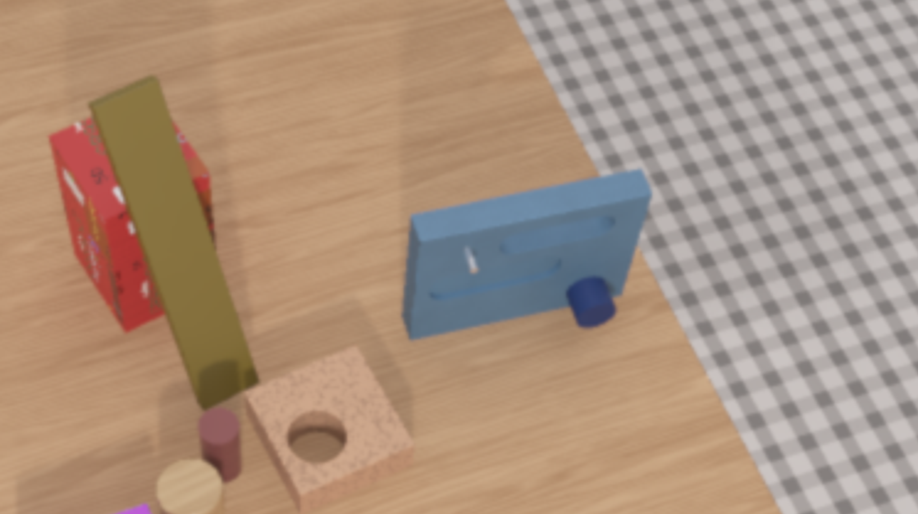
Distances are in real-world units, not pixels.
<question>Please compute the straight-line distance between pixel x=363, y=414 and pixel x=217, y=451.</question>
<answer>4 in</answer>
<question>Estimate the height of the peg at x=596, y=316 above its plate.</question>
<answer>1 in</answer>
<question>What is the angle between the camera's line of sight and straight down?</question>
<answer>35 degrees</answer>
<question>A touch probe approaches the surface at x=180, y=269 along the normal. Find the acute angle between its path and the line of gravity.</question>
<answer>61 degrees</answer>
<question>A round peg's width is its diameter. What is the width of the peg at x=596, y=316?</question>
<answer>1 in</answer>
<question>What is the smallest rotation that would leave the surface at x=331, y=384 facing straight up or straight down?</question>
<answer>0 degrees</answer>
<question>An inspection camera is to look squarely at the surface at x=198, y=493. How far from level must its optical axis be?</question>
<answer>90 degrees</answer>
